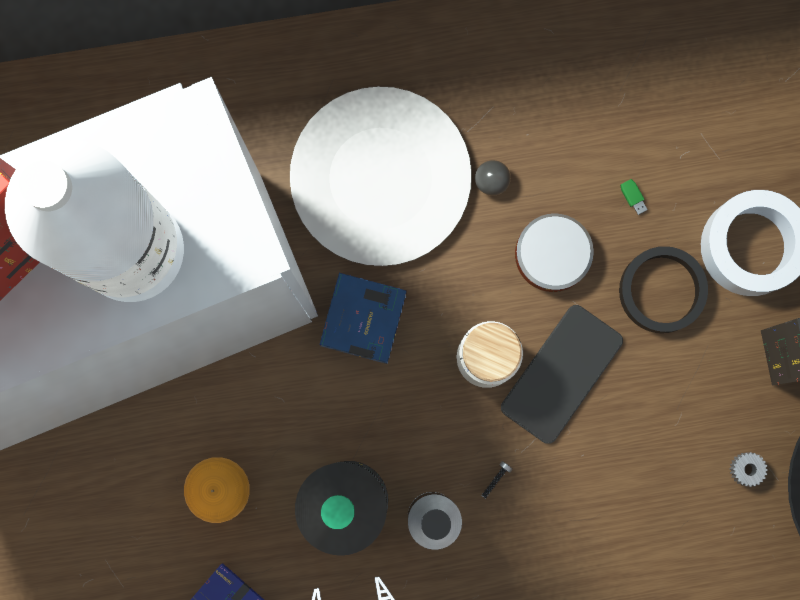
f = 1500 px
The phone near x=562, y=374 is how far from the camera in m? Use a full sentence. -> The distance between the lens and the phone near x=562, y=374 is 1.67 metres.
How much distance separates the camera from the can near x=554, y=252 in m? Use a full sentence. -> From the lens, the can near x=554, y=252 is about 1.66 metres away.
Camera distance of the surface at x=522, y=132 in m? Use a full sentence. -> The surface at x=522, y=132 has a depth from the camera of 1.71 metres.
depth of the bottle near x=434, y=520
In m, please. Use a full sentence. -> In this image, the depth of the bottle near x=434, y=520 is roughly 1.50 metres.
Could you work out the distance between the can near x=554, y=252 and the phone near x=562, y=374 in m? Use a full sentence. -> The can near x=554, y=252 and the phone near x=562, y=374 sit about 0.14 metres from each other.
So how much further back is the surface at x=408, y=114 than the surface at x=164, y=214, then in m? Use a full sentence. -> The extra depth of the surface at x=408, y=114 over the surface at x=164, y=214 is 0.54 metres.
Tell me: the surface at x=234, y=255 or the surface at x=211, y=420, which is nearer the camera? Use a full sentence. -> The surface at x=234, y=255 and the surface at x=211, y=420 differ in depth, and the closer of them is the surface at x=234, y=255.
